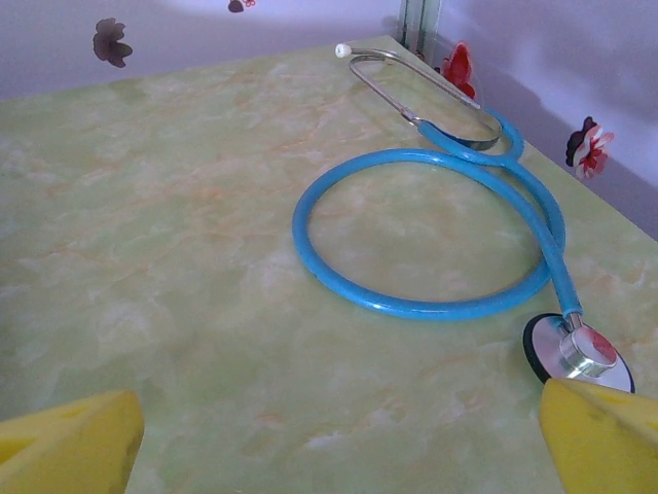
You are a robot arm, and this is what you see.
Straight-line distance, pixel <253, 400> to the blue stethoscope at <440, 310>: 0.090 meters.
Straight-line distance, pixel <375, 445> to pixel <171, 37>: 0.399 meters.
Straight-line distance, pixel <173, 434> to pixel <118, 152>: 0.213 meters.
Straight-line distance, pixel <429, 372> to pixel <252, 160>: 0.183 meters.
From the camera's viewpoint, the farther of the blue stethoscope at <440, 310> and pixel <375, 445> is the blue stethoscope at <440, 310>.
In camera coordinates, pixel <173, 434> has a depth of 0.154 meters.
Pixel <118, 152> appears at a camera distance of 0.285 meters.
